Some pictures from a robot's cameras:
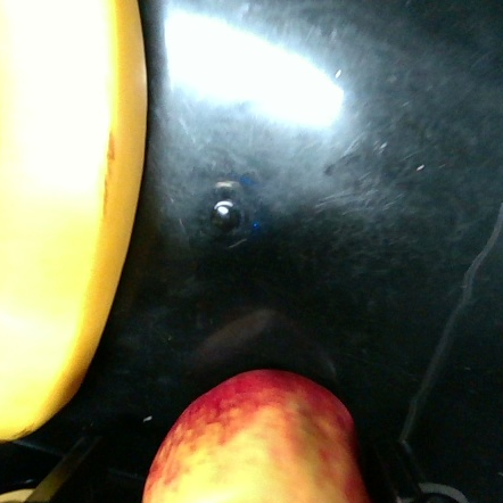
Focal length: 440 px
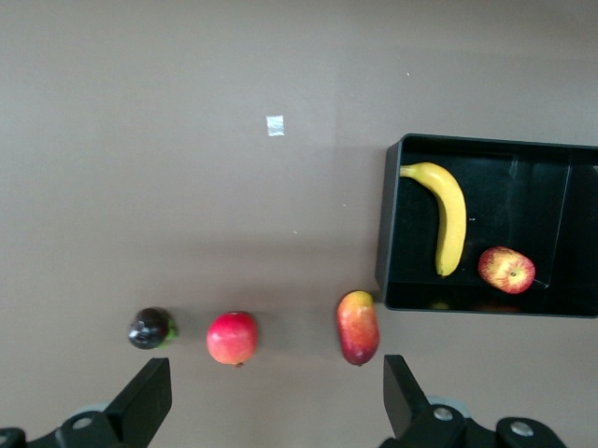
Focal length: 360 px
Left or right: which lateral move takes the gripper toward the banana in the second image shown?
right

